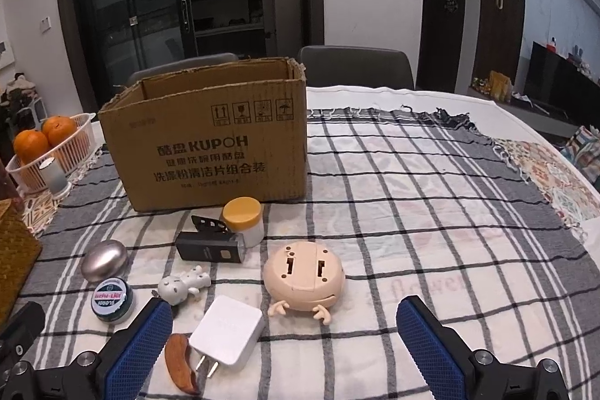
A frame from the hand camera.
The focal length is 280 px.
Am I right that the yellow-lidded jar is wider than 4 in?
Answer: No.
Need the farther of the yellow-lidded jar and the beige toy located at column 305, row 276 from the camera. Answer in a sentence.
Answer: Checking the yellow-lidded jar against the beige toy located at column 305, row 276, the farther from the camera turns out to be the yellow-lidded jar.
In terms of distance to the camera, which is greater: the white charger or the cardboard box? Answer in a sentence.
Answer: Between the cardboard box and the white charger, the one that lies farther from the camera is the cardboard box.
